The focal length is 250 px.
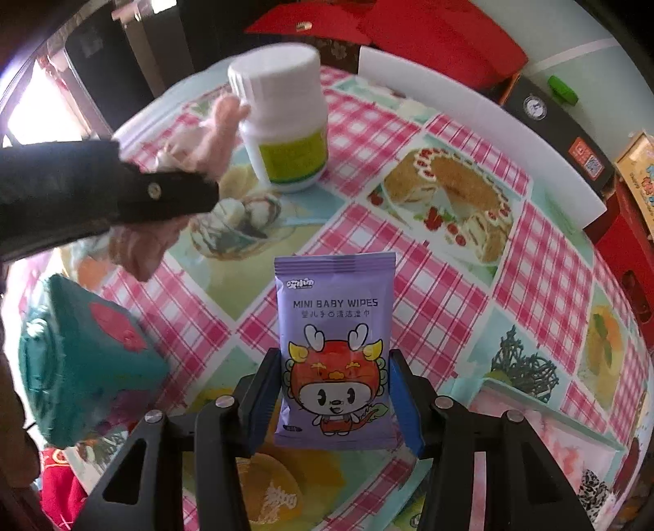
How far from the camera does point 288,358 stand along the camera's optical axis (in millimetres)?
110

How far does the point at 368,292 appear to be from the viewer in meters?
0.11

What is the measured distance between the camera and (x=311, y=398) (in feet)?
0.35

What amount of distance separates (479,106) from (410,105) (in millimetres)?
95

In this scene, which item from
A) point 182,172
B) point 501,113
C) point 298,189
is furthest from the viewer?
point 501,113

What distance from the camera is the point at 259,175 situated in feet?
0.52

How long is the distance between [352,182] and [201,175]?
0.399ft

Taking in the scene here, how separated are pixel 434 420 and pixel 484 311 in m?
0.11

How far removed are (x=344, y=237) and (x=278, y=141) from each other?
0.07m

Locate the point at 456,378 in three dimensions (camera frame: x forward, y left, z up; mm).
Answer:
(134, -77, -56)

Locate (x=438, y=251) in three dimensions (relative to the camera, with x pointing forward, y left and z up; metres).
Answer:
(0.160, -0.073, 0.025)

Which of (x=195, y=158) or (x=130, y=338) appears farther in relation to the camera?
(x=130, y=338)

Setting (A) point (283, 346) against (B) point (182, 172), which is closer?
(B) point (182, 172)

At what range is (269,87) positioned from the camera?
8.9cm

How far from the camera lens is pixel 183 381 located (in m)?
0.13

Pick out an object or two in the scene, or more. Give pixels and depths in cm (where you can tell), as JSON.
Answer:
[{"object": "teal fabric box", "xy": [90, 360]}, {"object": "bottle", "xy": [286, 123], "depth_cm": 11.2}]

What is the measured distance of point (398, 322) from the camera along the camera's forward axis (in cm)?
14.5

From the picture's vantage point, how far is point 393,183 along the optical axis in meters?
0.18
